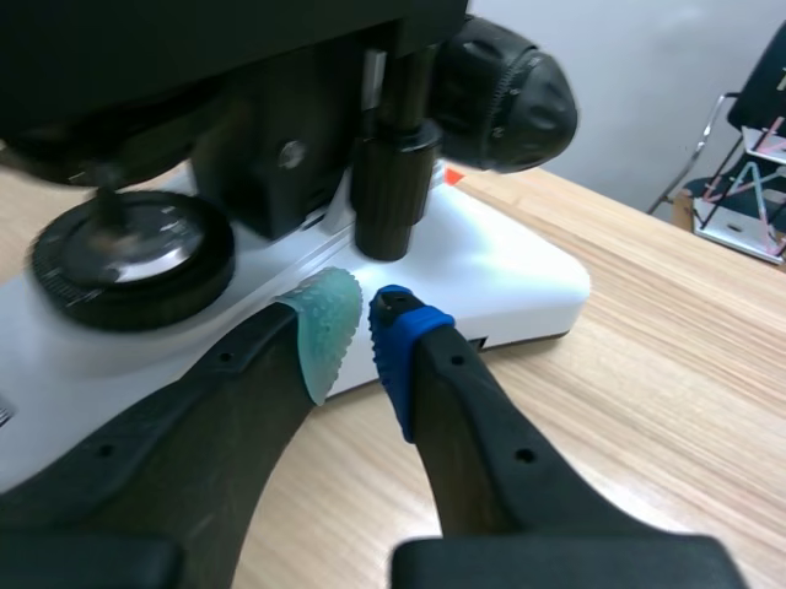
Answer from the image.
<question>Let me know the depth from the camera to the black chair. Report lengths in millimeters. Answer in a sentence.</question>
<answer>It's about 819 mm away.</answer>
